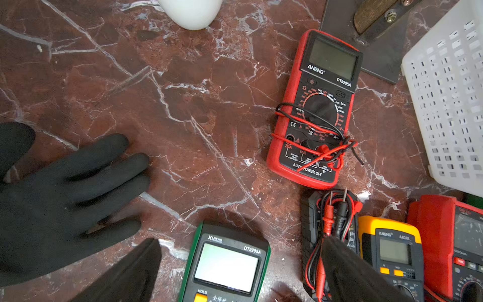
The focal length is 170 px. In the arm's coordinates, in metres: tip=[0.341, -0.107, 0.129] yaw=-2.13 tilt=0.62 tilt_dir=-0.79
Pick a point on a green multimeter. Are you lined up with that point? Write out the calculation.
Green multimeter: at (227, 264)
Where the gripper would land if lowered straight down: (224, 206)
Gap right in the image ≈ 0.001 m
Gap up in the image ≈ -0.052 m
Image right, in the arm's axes = (cos(yaw), sin(yaw)) = (cos(-2.13), sin(-2.13)) = (-0.531, -0.848)
Image up, in the arm's axes = (-sin(yaw), cos(yaw)) = (0.848, -0.531)
Move = gap right · image right + gap up · image up = 0.001 · (-0.531, -0.848) + (-0.052) · (0.848, -0.531) = (-0.045, 0.027) m
Target = tip + move = (0.341, -0.107) + (-0.045, 0.027) = (0.296, -0.080) m
Length of the move = √((-0.045)² + 0.027²) = 0.052 m
Lined up (within 0.02 m)? 0.052 ≥ 0.02, so no
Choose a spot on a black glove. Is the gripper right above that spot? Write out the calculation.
Black glove: at (65, 195)
Where the gripper would land if lowered straight down: (224, 206)
Gap right in the image ≈ -0.156 m
Gap up in the image ≈ 0.018 m
Image right, in the arm's axes = (cos(yaw), sin(yaw)) = (cos(-2.13), sin(-2.13)) = (-0.531, -0.848)
Image up, in the arm's axes = (-sin(yaw), cos(yaw)) = (0.848, -0.531)
Move = gap right · image right + gap up · image up = -0.156 · (-0.531, -0.848) + 0.018 · (0.848, -0.531) = (0.098, 0.123) m
Target = tip + move = (0.341, -0.107) + (0.098, 0.123) = (0.439, 0.016) m
Length of the move = √(0.098² + 0.123²) = 0.157 m
Lined up (within 0.02 m)? 0.157 ≥ 0.02, so no
